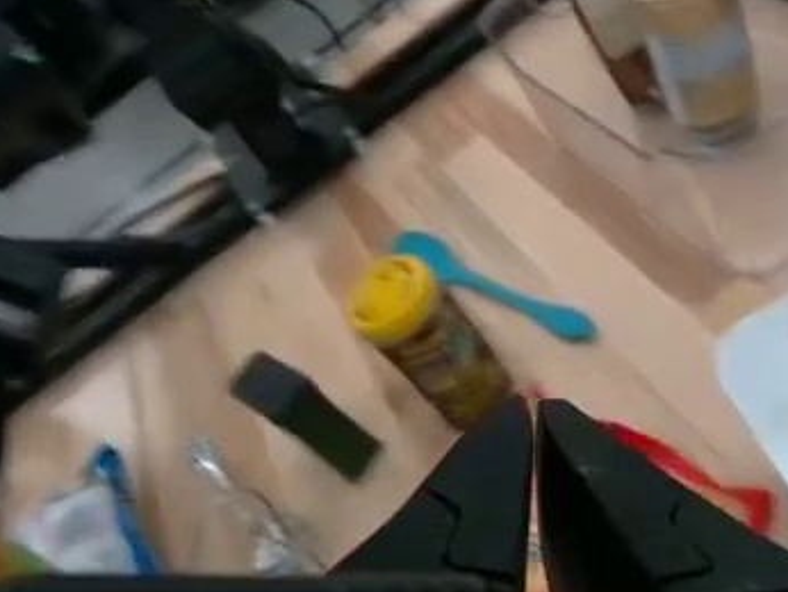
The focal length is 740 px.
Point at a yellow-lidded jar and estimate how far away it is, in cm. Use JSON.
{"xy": [406, 317], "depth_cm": 36.2}
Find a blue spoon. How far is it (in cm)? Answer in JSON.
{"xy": [568, 324], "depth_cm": 44.9}
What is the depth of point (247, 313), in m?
0.61
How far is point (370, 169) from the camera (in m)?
0.66
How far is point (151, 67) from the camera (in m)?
0.57
